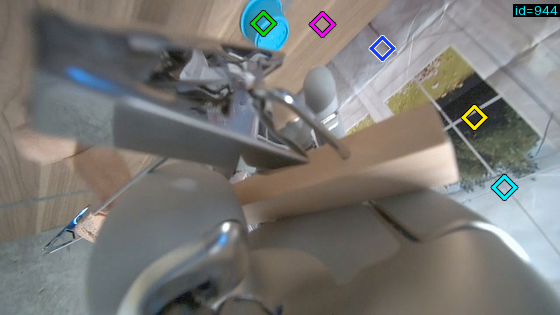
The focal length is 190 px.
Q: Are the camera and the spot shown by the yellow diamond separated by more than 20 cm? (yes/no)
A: Yes
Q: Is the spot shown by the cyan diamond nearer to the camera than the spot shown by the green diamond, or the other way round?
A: spot shown by the green diamond
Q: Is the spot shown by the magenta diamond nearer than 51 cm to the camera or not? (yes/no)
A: Yes
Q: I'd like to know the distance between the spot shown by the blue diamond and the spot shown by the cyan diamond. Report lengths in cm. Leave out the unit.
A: 35.4
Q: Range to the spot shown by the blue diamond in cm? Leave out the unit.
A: 47.4
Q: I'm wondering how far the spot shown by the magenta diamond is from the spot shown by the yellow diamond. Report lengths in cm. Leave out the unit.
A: 34.0
